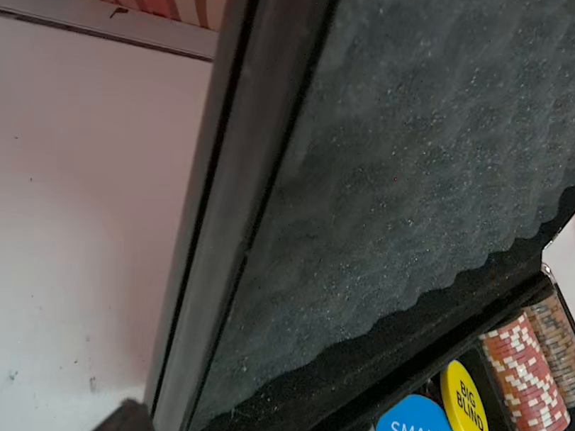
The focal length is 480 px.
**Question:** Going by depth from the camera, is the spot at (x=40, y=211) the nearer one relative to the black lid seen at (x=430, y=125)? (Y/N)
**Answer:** N

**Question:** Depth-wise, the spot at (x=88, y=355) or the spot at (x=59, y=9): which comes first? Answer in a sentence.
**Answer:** Between the spot at (x=88, y=355) and the spot at (x=59, y=9), the one that comes first in depth is the spot at (x=88, y=355).

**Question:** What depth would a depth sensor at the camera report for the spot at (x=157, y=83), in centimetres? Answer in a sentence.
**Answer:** The camera's distance to the spot at (x=157, y=83) comes out to 28.1 cm.

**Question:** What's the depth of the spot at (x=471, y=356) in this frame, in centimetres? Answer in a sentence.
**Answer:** The camera sees the spot at (x=471, y=356) at a depth of 30.0 cm.

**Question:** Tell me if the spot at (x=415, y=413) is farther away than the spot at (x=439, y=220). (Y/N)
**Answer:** Y

